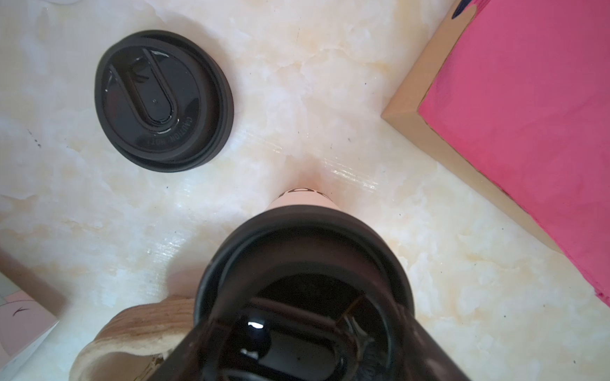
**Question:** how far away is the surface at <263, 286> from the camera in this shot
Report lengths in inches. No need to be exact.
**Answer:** Maybe 3 inches.

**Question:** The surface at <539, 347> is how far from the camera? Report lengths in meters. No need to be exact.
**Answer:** It's about 0.24 meters away.

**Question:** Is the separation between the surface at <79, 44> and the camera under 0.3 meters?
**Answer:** yes

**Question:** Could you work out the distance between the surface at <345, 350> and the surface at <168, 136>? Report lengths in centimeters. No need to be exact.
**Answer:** About 15 centimeters apart.

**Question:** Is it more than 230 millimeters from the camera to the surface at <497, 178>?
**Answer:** no

